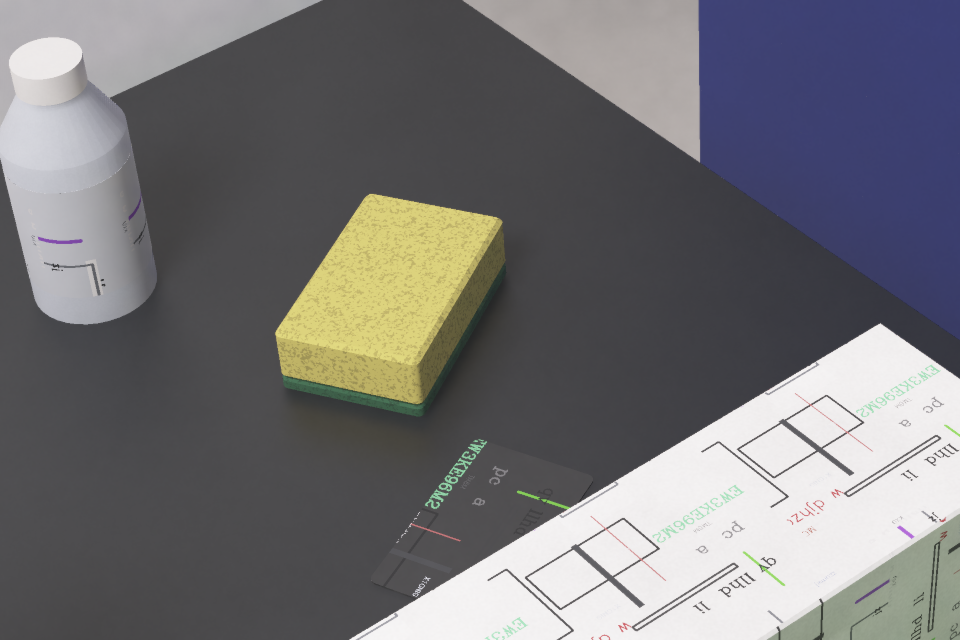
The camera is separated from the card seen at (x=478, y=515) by 94.1 cm.
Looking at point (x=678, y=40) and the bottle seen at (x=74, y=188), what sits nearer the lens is the bottle seen at (x=74, y=188).
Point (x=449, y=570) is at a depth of 91.9 cm.
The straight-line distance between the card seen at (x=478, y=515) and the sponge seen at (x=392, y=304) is 10.4 cm.
